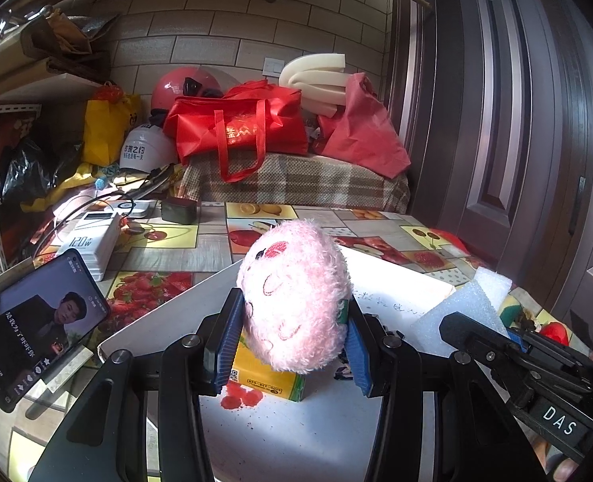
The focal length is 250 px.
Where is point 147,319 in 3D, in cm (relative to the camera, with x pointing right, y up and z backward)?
(-11.2, -5.9, -15.4)

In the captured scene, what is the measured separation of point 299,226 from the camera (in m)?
0.114

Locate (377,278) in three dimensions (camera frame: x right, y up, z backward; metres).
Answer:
(0.113, -0.052, -0.325)

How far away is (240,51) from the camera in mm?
762

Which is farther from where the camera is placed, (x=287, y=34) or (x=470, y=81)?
(x=287, y=34)

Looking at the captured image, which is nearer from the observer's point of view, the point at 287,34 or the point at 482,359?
the point at 482,359

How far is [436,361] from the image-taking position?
7.0cm

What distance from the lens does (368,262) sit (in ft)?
1.078

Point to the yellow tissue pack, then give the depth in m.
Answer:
(269, 379), 0.149 m

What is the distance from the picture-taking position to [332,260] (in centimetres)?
10.2

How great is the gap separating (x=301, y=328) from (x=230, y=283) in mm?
177

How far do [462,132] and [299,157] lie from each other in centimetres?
67.9

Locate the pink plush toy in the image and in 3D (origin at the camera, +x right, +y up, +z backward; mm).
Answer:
(293, 295), at (-1, -20, -91)

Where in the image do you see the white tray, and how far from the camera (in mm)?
[293,435], 128 mm

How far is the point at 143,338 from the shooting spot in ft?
0.492

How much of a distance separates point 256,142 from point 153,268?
43.3 centimetres

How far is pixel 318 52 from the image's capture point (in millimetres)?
844

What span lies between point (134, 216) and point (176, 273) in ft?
0.729

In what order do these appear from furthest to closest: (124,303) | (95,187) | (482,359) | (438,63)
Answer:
(438,63), (95,187), (124,303), (482,359)

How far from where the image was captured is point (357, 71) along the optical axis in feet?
3.018
